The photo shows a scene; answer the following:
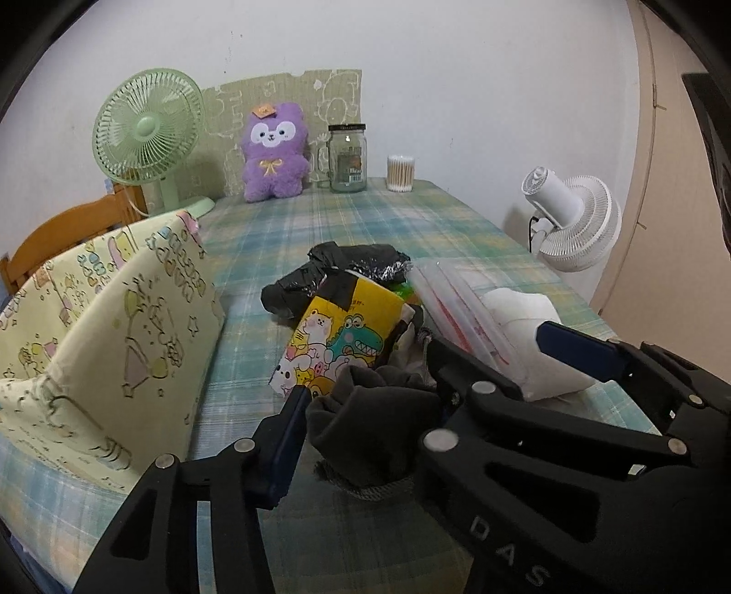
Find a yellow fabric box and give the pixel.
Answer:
(105, 329)

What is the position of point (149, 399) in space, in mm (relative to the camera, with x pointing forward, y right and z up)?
(93, -96, -35)

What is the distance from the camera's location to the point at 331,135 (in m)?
0.442

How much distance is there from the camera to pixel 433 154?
58.5 centimetres

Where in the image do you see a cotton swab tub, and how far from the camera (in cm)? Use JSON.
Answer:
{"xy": [401, 172], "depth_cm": 49.4}

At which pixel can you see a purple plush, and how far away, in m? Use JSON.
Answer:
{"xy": [274, 151], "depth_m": 0.441}

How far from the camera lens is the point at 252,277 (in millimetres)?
262

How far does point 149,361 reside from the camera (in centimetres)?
9.7

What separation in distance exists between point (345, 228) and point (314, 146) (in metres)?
0.331

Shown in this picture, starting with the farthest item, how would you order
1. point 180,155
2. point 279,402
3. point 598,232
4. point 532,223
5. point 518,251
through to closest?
1. point 532,223
2. point 598,232
3. point 180,155
4. point 518,251
5. point 279,402

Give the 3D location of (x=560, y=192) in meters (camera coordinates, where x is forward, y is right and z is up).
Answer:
(0.490, 0.445, 0.295)

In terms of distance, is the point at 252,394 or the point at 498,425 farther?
the point at 252,394

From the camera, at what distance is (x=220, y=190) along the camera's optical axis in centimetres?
54.4

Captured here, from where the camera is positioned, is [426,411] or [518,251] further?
[518,251]

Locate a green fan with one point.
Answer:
(146, 133)

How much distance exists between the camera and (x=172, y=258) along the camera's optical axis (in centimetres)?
12.7

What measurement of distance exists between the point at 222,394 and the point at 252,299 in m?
0.103

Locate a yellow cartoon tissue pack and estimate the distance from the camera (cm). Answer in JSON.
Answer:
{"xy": [347, 338], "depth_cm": 12.7}

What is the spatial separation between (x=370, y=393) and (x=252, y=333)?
146 millimetres

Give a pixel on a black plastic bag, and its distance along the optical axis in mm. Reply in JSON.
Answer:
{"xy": [358, 257], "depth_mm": 188}

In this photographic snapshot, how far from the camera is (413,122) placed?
528mm

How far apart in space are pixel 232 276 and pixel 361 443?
24.6cm

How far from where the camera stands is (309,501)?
0.110 metres
